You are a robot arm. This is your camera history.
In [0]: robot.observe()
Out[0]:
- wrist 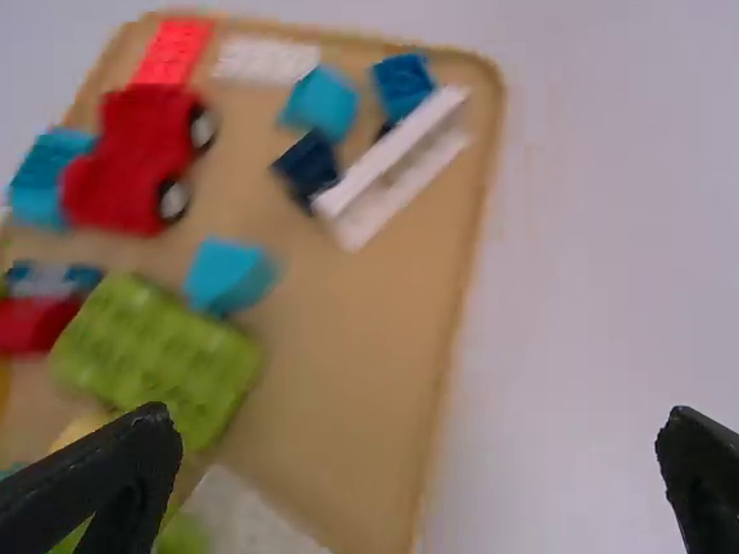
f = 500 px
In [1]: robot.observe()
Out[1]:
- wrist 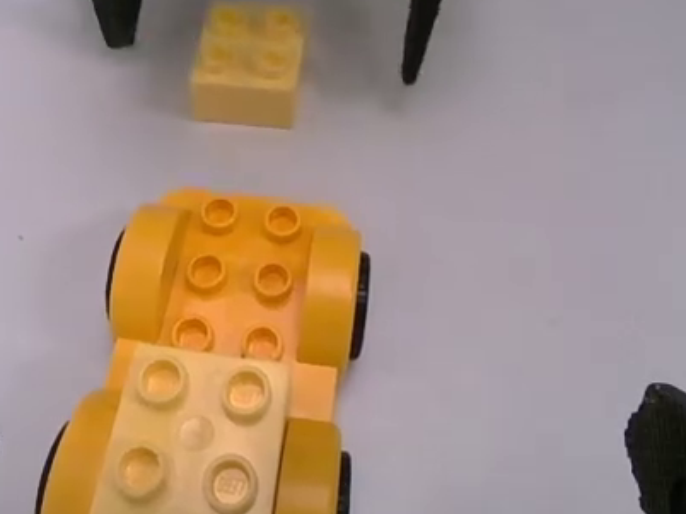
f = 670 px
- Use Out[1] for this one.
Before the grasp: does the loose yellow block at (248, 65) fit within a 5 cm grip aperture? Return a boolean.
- True
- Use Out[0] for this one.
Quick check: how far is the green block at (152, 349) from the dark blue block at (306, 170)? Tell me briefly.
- Around 11.5 cm, point to point.
